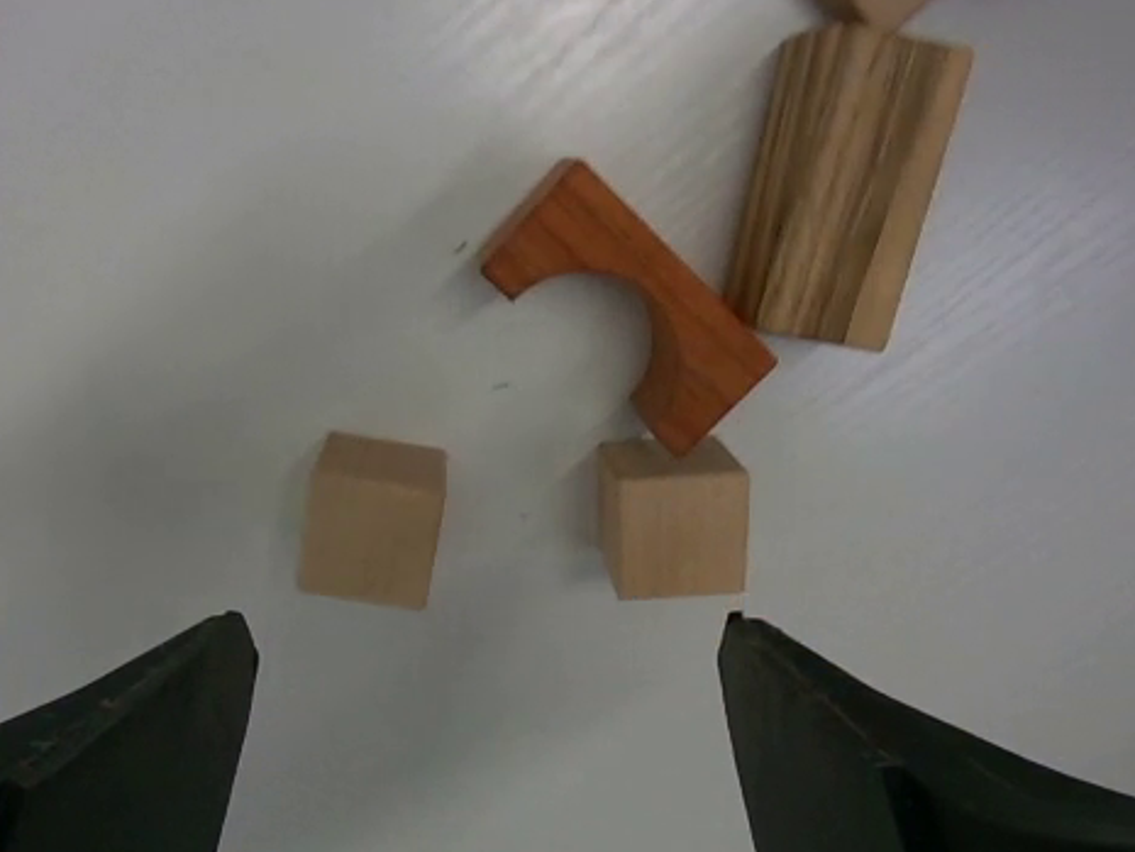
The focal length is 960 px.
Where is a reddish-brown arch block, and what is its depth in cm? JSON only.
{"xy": [652, 284], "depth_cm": 19.4}
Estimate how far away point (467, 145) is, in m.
0.210
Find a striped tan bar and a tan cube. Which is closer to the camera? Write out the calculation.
Striped tan bar: at (845, 184), depth ≈ 18.9 cm
Tan cube: at (374, 518), depth ≈ 21.0 cm
Comparison: 18.9 < 21.0
Closer: striped tan bar
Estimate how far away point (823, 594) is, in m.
0.255
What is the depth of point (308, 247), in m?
0.215
